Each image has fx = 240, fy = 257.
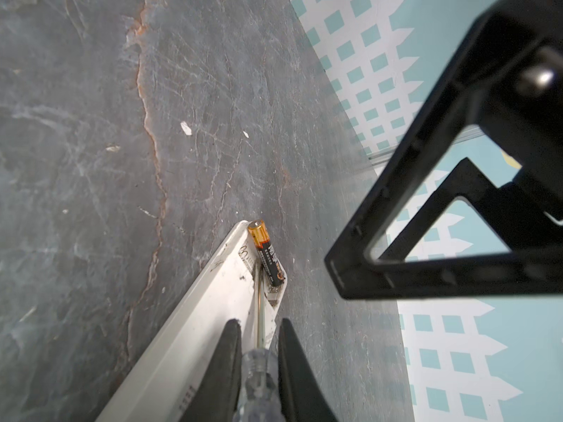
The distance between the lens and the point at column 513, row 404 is 17.1 inches.
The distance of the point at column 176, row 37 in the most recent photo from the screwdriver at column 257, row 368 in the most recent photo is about 6.8 inches.
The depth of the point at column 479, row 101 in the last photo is 2.6 inches.
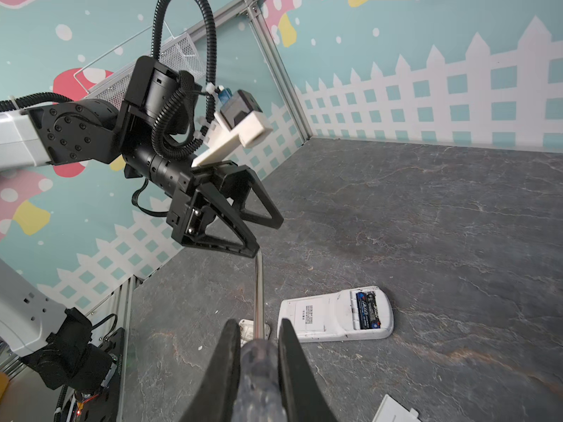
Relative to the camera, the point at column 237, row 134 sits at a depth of 8.9 inches.
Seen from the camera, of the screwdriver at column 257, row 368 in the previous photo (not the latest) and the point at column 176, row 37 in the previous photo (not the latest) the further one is the point at column 176, row 37 in the previous photo (not the latest).
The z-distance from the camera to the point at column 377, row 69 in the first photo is 20.9 inches.
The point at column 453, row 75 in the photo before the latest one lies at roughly 2.6 inches from the camera.
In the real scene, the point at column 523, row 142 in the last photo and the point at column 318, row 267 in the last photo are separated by 14.8 inches, point to point.
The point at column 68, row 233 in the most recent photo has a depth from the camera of 23.2 inches.
